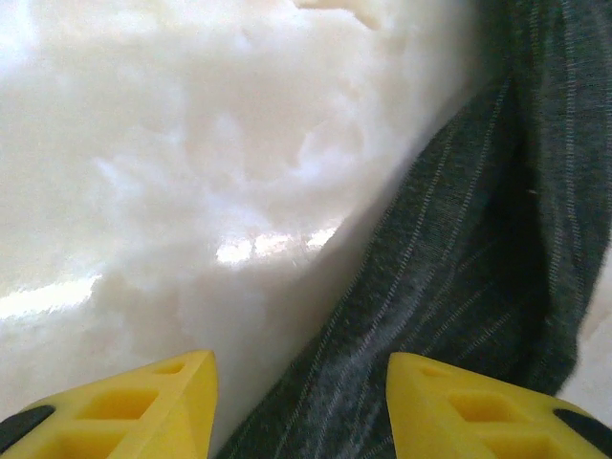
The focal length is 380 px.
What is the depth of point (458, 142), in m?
0.12
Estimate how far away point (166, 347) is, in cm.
11.5
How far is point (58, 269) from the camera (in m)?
0.10
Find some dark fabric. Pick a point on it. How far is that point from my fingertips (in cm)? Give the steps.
Where the fingertips would meet: pixel (302, 370), depth ~ 9.4 cm
Dark fabric: pixel (476, 277), depth ~ 13.2 cm
Forward = object depth - fingertip depth = 13.2 - 9.4 = 3.8 cm
Right of the fingertips ~ 6.2 cm
Down from the fingertips ~ -1.8 cm
Distance = sqrt(forward**2 + right**2 + down**2) = sqrt(3.8**2 + 6.2**2 + (-1.8)**2) = 7.5 cm
